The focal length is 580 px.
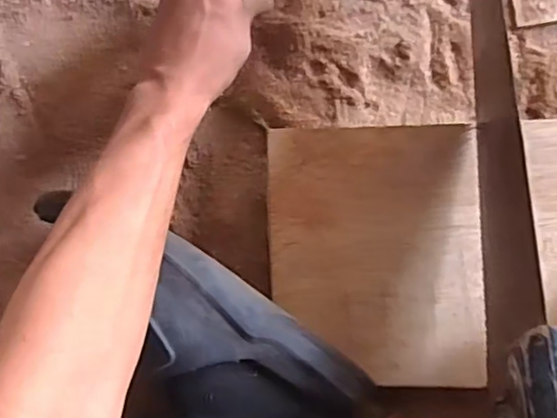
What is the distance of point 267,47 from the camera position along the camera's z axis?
0.50 metres

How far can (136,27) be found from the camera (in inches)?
19.39

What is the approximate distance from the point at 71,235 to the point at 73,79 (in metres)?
0.24

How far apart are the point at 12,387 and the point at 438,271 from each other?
31.4 centimetres

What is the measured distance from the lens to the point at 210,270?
0.38 meters

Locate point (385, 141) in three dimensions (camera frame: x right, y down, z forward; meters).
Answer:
(0.075, -0.050, 0.448)

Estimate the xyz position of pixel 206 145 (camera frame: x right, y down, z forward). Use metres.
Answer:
(-0.062, -0.053, 0.483)

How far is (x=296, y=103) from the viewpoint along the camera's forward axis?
1.632ft

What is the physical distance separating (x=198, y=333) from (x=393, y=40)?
29.7cm

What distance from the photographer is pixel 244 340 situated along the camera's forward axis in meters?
0.37

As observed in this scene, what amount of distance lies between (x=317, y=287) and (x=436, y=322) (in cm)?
9.0

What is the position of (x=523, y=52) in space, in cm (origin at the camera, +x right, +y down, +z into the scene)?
(19.3, -12.7, 51.3)

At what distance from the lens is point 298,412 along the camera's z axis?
386mm

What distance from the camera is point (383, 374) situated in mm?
457

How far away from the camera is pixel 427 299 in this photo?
0.46 m

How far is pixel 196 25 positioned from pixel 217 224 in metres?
0.16

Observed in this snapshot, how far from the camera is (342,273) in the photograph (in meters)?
0.45

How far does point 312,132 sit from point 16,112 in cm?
26.0
